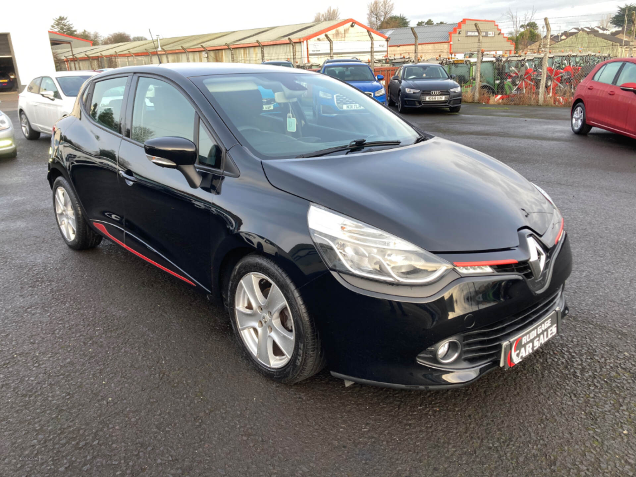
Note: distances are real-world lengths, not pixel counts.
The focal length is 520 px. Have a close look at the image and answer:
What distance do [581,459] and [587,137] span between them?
9602 millimetres

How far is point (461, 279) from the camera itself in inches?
85.6

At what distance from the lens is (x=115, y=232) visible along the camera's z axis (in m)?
3.89

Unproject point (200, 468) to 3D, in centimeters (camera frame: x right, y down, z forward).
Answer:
(-48, 95, 216)

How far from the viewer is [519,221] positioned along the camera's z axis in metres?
2.50

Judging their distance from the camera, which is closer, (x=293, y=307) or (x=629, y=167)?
(x=293, y=307)

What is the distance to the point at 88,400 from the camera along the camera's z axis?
2619mm

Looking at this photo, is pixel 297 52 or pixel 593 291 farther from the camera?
pixel 297 52

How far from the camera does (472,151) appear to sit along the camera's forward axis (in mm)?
3436

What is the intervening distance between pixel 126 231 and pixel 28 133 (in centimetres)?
1081

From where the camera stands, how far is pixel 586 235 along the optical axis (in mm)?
4730

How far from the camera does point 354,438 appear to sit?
7.57ft

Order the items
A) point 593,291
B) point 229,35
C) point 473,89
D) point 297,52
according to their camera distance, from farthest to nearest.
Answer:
point 229,35
point 297,52
point 473,89
point 593,291

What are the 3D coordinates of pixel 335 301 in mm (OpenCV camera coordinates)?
(77, 274, 2266)

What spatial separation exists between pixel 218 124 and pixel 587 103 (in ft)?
30.4

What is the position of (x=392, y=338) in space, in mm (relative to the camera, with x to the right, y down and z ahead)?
(316, 425, 2223)

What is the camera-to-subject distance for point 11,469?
2.18m

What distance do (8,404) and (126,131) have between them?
6.20 ft

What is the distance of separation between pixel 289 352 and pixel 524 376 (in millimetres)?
1216

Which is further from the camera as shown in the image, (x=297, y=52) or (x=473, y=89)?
(x=297, y=52)

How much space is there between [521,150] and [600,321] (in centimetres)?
664

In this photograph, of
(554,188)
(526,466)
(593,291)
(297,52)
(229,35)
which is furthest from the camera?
(229,35)

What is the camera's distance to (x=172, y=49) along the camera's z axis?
1783 inches
